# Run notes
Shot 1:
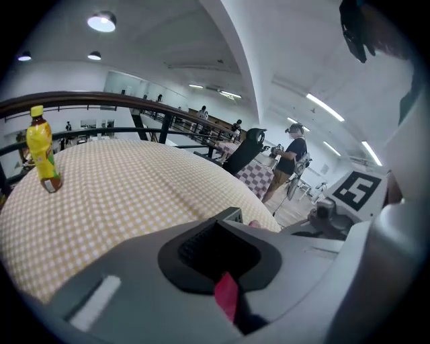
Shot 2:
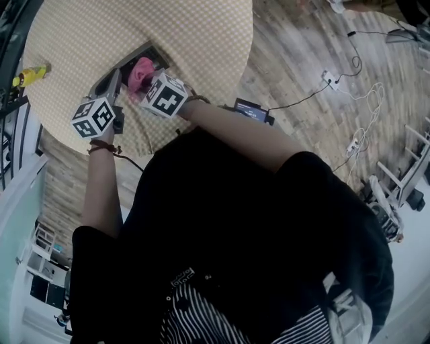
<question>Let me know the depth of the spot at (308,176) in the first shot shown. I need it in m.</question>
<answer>about 5.37 metres</answer>
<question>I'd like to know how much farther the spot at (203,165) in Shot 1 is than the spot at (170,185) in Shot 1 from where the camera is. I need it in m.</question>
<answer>about 0.27 metres</answer>
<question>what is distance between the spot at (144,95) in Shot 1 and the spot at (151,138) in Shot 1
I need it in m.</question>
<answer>about 3.50 metres</answer>
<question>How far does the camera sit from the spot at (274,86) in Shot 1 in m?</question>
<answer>about 3.36 metres</answer>
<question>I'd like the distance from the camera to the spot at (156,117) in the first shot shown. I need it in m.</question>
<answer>about 5.19 metres</answer>
